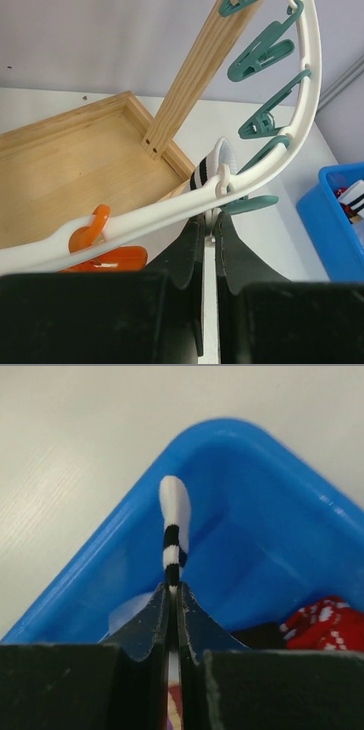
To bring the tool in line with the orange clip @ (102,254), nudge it left.
